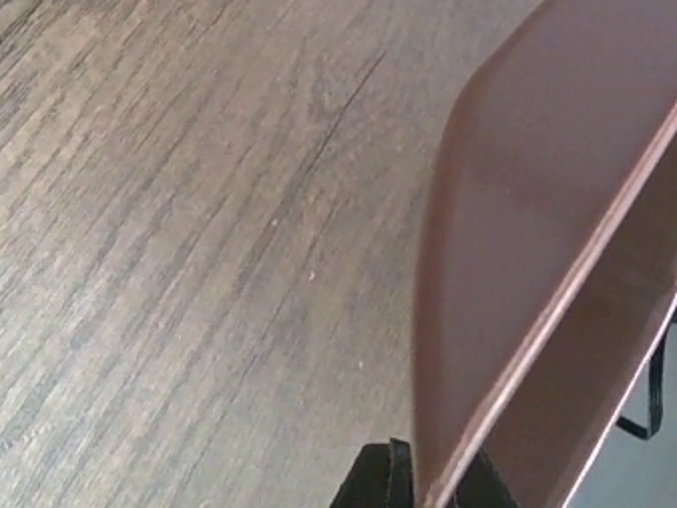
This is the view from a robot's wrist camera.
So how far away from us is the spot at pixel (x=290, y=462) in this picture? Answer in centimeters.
28.4 cm.
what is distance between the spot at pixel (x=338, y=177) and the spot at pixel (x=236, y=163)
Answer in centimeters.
5.3 cm.
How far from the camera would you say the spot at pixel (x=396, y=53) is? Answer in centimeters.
31.7 cm.
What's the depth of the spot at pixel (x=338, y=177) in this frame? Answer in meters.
0.294 m.
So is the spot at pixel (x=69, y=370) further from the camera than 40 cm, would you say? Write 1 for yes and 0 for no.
0
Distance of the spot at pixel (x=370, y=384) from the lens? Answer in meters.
0.319 m.
